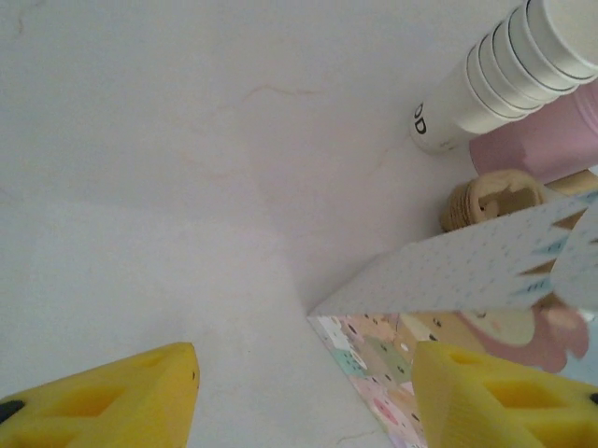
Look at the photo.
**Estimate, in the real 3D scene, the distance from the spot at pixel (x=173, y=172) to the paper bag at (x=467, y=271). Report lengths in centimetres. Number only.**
26.3

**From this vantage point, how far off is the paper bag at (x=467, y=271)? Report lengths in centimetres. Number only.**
19.4

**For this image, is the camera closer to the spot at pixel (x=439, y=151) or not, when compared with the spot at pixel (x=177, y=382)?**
No

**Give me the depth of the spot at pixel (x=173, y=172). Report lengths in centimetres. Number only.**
34.0

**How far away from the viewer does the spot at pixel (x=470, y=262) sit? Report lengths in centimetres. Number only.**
20.3

